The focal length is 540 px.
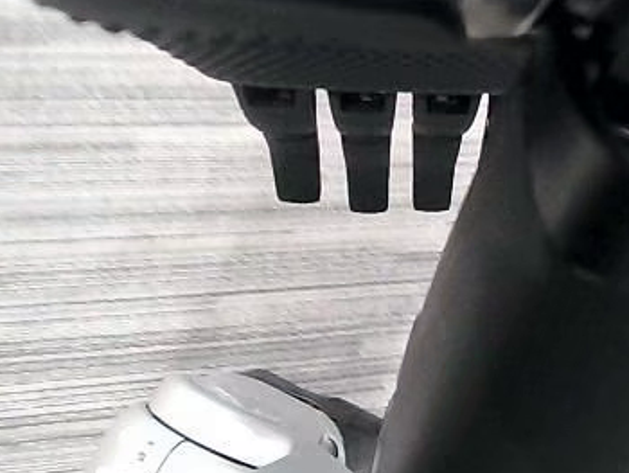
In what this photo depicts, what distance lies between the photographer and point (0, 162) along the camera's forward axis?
577 millimetres

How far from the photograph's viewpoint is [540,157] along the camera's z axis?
0.058 m

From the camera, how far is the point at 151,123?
1.882 feet

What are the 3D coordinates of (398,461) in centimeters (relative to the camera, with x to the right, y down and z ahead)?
(1.4, 3.8, 8.9)

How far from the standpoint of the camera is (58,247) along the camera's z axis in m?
0.568

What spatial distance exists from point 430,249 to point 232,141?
22.3cm

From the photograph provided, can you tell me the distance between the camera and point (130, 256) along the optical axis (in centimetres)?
56.2

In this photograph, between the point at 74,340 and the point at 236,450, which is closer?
the point at 236,450

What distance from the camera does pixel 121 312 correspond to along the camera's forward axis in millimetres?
557

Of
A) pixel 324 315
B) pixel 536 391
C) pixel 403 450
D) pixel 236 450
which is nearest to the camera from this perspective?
pixel 536 391

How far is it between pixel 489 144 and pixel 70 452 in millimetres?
580

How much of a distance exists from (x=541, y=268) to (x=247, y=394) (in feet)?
0.898

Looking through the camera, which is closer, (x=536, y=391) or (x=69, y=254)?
(x=536, y=391)

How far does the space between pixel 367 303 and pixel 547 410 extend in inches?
18.80

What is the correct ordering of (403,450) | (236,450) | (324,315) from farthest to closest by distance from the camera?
(324,315), (236,450), (403,450)

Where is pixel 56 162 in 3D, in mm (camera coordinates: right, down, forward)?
(-237, -67, 575)

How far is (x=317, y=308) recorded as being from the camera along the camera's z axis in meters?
0.543

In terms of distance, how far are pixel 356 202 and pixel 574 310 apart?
110 millimetres

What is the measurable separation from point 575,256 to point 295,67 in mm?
42

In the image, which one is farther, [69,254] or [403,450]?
[69,254]

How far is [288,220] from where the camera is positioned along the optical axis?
1.824 ft

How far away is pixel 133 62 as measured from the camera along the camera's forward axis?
1.906 feet

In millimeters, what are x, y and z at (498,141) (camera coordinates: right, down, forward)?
(22, -12, 65)
